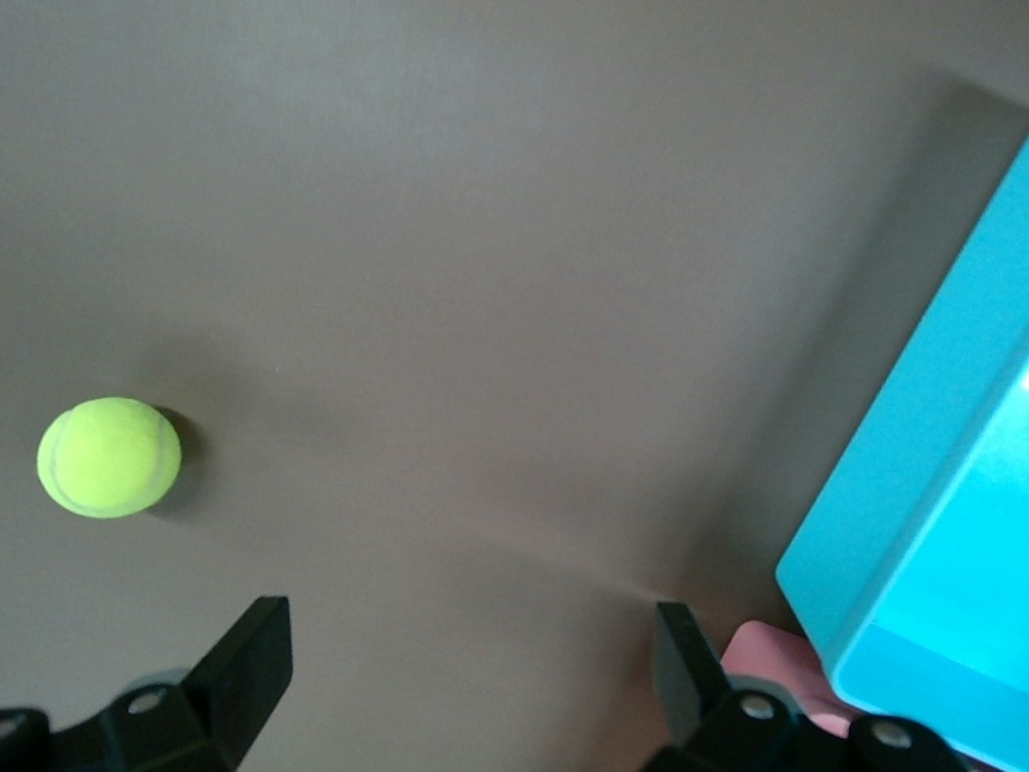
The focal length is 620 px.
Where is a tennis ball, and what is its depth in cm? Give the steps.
Location: (108, 459)
Edge pixels: (109, 398), (109, 517)
Size in pixels = 517 - 398 = 119 px
True size ≈ 6.5 cm
Depth = focal length × true size / size in pixels = 620 × 6.5 / 119 = 33.9 cm
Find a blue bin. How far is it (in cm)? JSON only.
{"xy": [941, 587], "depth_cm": 38.8}
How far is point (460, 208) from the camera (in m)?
0.348
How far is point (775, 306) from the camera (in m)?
0.355
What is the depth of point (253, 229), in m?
0.351
